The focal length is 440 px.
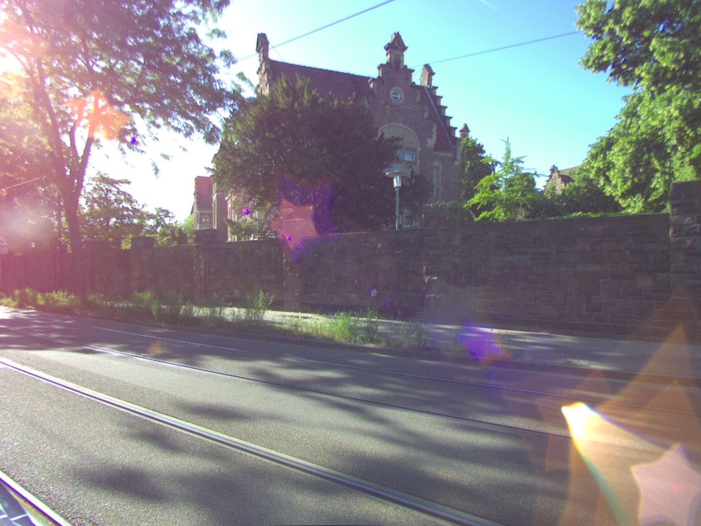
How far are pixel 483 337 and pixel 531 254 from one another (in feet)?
7.10

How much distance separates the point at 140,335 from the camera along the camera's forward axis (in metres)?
10.5

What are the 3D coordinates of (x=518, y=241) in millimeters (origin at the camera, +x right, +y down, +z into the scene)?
(3586, -456, 9522)

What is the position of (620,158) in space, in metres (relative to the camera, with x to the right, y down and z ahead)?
(9.04, -3.41, 15.13)

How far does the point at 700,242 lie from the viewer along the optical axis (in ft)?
25.4

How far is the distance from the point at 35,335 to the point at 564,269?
40.6 feet

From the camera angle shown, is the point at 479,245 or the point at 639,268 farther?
the point at 479,245

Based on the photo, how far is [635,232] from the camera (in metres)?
8.32

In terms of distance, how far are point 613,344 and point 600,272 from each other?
141cm

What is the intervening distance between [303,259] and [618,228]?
8.01 meters

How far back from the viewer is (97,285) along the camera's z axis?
839 inches

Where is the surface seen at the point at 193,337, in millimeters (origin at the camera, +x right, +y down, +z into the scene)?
(-3616, 1674, 9920)

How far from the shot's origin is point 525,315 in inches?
373

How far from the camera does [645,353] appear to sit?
7138 mm

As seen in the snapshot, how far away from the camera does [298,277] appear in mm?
13158

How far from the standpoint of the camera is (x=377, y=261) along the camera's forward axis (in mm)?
11611

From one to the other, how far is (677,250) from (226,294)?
12599mm

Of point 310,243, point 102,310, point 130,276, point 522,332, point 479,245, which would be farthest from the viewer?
point 130,276

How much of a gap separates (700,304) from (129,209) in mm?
49036

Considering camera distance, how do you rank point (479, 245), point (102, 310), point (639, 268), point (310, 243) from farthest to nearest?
point (102, 310) → point (310, 243) → point (479, 245) → point (639, 268)

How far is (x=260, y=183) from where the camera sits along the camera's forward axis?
1979cm

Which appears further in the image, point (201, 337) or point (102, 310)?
point (102, 310)
